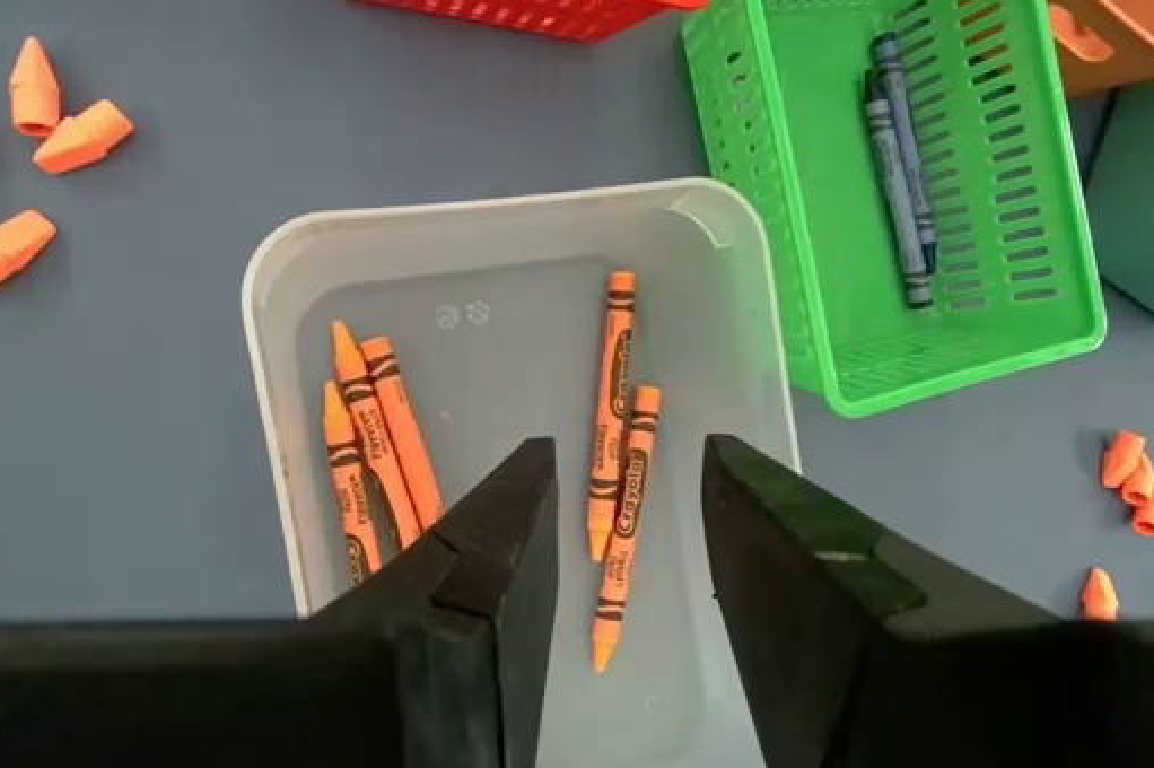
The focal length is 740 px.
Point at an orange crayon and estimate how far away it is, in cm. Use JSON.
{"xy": [649, 396], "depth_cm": 23.8}
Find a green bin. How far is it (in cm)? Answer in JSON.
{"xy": [791, 23], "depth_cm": 26.7}
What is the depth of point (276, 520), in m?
0.210
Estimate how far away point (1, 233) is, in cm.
18.6
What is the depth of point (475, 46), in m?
0.235
